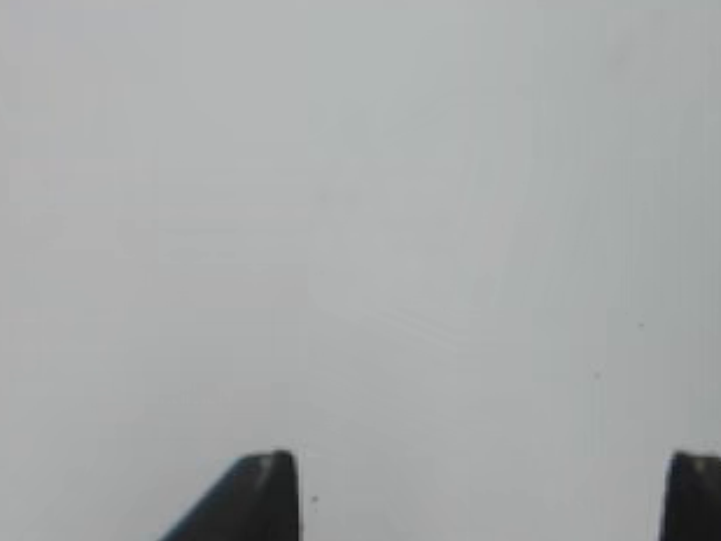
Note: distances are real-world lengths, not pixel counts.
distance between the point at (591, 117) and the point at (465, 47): 75 mm
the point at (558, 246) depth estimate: 456 mm
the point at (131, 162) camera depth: 493 mm
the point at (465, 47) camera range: 545 mm
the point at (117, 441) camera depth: 401 mm
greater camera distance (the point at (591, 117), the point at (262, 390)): The point at (591, 117)
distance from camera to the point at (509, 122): 507 mm
